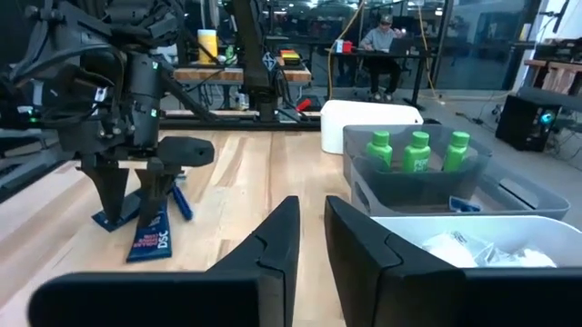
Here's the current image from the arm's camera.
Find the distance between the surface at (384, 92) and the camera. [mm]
4291
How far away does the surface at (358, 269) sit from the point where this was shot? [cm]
7.3
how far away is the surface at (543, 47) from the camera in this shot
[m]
3.346
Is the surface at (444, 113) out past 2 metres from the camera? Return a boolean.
True
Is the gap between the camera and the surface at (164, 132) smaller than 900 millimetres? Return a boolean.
True
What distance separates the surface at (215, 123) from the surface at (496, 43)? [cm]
489.1
